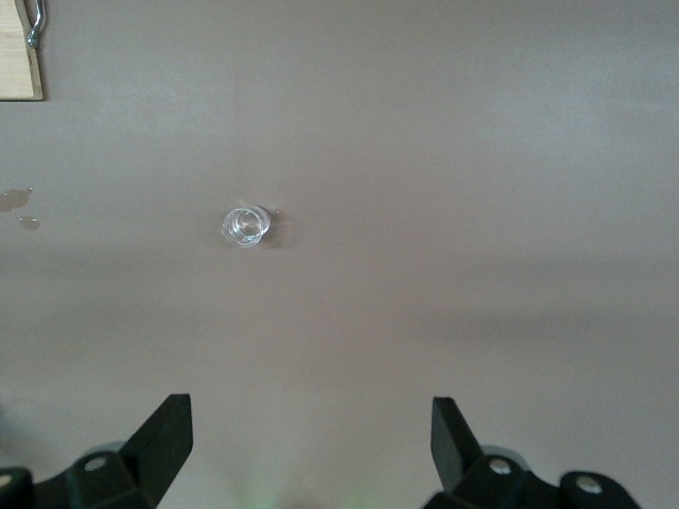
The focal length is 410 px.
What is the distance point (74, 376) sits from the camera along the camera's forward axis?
616 millimetres

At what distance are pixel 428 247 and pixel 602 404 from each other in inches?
14.08

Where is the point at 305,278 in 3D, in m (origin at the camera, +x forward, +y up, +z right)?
(0.570, -0.031, -0.051)

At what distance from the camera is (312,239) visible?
557 mm

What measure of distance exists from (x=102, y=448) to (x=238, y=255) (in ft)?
1.291

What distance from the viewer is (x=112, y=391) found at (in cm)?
62.0

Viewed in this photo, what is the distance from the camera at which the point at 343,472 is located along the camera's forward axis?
641 mm

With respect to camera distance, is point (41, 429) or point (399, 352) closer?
point (399, 352)

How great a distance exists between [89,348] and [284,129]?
0.432 meters

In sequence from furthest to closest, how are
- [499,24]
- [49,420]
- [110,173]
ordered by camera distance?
[49,420]
[110,173]
[499,24]

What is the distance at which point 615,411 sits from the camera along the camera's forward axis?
23.78 inches

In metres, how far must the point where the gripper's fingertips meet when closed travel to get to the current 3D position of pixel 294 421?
0.501

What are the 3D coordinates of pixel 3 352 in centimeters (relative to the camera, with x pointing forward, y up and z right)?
(61.0, -14.4, -50.7)

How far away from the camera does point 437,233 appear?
55.1 centimetres

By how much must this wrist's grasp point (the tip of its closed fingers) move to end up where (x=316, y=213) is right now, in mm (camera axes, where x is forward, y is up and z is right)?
(385, 117, -23)

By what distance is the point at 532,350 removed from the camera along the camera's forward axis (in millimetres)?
585

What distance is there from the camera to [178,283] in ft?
1.893

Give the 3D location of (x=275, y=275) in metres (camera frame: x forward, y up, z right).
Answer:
(0.570, -0.026, -0.093)

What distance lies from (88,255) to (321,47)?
0.424 m

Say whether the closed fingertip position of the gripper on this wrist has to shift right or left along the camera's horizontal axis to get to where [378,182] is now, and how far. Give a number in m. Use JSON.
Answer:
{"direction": "right", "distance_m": 0.058}

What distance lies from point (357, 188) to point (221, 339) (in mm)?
292

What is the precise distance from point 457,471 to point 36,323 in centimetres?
68.1

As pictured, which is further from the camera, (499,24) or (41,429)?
(41,429)

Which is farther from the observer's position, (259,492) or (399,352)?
(259,492)

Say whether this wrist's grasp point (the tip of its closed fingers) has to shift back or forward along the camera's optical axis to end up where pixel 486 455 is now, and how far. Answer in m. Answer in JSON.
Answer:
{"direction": "back", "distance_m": 0.050}

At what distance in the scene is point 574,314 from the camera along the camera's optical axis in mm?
571

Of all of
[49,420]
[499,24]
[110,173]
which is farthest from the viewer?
[49,420]
